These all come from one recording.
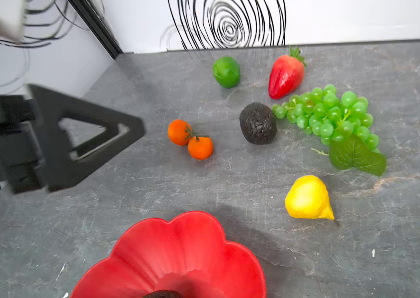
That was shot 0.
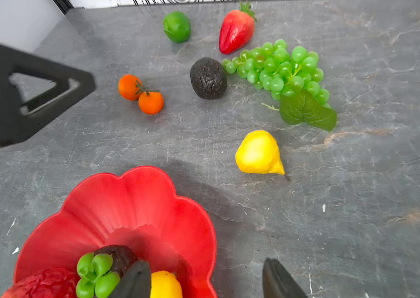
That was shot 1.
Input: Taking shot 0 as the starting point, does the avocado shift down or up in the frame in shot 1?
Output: up
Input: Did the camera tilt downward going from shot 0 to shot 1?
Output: yes
